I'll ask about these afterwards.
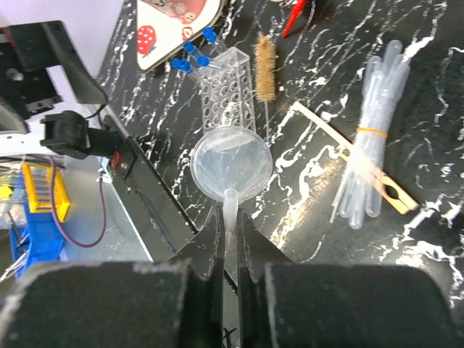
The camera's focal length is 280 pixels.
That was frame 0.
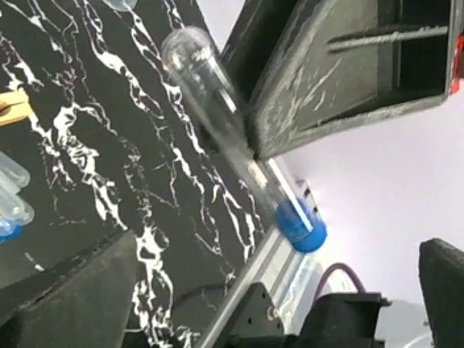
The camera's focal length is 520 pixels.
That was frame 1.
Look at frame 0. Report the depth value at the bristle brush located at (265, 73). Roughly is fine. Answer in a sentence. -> I'd say 38 centimetres.
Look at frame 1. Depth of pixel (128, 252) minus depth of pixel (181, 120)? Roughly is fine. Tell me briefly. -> Approximately -35 centimetres.
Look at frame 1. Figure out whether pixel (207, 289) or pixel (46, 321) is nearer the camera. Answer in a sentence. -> Pixel (46, 321) is closer.
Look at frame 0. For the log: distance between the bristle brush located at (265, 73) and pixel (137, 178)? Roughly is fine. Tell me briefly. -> Estimated: 36 centimetres.
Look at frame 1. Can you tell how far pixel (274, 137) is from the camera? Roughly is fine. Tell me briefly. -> Roughly 13 centimetres.
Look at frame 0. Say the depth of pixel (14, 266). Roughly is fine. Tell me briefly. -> Depth: 88 centimetres.
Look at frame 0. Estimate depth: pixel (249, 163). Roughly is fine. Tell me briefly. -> Roughly 15 centimetres.
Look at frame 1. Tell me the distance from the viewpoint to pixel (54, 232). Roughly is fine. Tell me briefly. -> Approximately 35 centimetres.
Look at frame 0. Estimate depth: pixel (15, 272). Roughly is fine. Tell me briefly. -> Depth: 89 centimetres.
